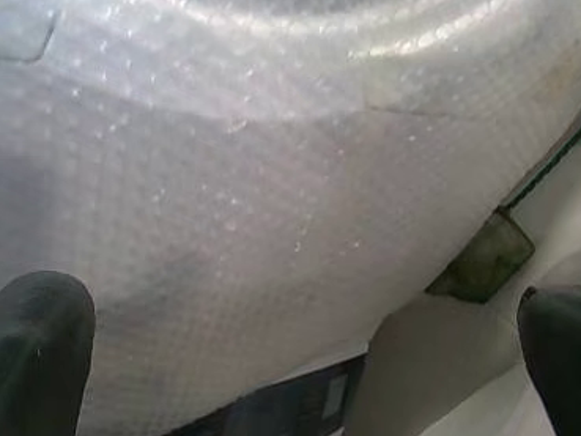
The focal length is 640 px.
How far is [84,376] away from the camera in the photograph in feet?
0.316

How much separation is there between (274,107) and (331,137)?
3.7 centimetres

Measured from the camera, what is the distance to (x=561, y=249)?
543mm

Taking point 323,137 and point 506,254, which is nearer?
point 323,137

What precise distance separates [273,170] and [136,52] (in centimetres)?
7.9

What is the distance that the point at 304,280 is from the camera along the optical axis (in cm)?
33.7

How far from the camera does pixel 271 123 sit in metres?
0.254

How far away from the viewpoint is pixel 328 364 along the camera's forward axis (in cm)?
54.4

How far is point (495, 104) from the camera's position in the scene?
344 millimetres

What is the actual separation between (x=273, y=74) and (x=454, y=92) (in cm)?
11.1

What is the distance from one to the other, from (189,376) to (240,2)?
0.197 m

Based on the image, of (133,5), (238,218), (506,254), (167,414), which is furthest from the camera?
(506,254)

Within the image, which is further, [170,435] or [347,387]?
[347,387]

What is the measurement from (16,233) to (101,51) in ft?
0.232

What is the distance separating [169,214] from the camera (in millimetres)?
249

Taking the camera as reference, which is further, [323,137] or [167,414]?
[167,414]

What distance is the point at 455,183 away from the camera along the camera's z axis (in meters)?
0.371

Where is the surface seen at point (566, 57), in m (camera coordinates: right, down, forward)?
(0.144, -0.084, 0.344)

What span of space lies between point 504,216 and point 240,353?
1.047 feet

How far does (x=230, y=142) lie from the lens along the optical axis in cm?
24.5

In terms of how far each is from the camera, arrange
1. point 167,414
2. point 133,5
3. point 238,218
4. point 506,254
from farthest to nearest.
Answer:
point 506,254 > point 167,414 > point 238,218 > point 133,5

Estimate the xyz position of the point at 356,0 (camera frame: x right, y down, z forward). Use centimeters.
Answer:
(2.8, -9.3, 27.8)

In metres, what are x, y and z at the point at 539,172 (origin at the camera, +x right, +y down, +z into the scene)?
(0.209, -0.038, 0.549)
